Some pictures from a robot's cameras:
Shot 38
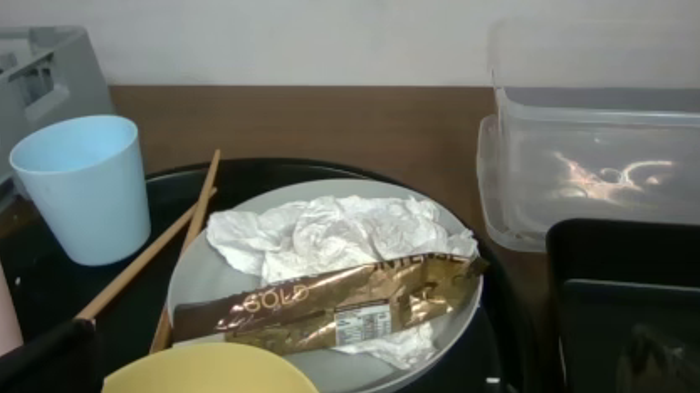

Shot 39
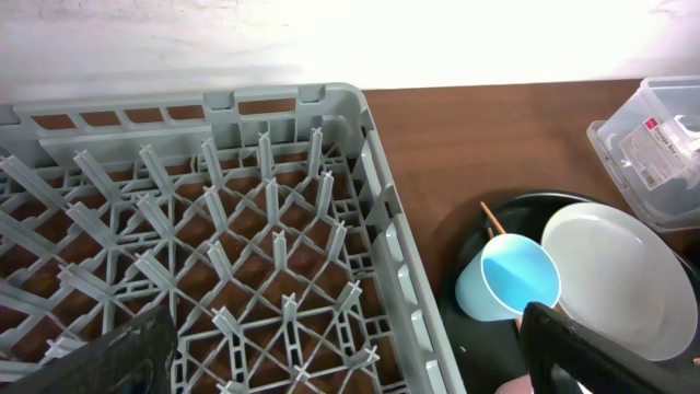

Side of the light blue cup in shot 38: left.
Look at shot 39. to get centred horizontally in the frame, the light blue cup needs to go left.
